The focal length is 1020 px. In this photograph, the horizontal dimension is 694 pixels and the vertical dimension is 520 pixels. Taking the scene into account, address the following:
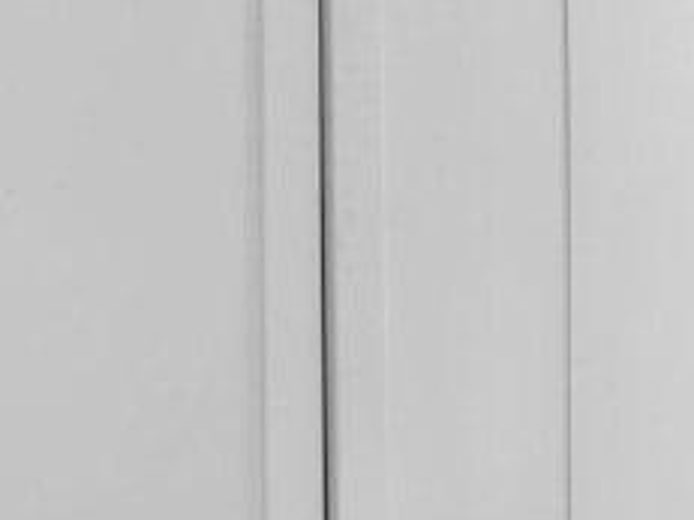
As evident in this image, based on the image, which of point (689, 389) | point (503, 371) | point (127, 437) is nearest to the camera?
point (127, 437)

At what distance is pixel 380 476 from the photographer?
45.3 inches

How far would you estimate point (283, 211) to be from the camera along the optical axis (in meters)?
1.06

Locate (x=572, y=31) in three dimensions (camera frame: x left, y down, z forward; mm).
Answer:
(-297, -302, 1305)

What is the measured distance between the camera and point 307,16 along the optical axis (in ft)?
3.49

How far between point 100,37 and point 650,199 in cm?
84

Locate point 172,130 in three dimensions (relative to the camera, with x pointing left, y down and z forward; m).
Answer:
(0.16, -0.12, 0.99)

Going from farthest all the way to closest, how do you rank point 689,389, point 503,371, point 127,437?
point 689,389
point 503,371
point 127,437

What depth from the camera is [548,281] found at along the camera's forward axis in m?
1.32

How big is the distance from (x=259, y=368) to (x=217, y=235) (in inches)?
5.6

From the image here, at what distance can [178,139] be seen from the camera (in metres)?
1.00

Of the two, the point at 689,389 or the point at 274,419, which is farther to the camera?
the point at 689,389

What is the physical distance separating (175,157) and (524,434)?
1.92 feet

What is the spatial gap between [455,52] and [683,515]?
2.66 feet

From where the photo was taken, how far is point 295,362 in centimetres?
109

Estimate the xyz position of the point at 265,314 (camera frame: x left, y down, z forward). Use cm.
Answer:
(8, 5, 106)

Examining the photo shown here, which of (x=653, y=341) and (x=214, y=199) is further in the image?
(x=653, y=341)

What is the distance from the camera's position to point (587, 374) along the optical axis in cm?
138

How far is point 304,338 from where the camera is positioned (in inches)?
43.1

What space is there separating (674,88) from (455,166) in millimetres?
474

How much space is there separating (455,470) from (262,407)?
29 centimetres

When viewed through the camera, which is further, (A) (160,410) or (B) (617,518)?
(B) (617,518)

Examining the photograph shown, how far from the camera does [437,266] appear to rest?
3.94 feet
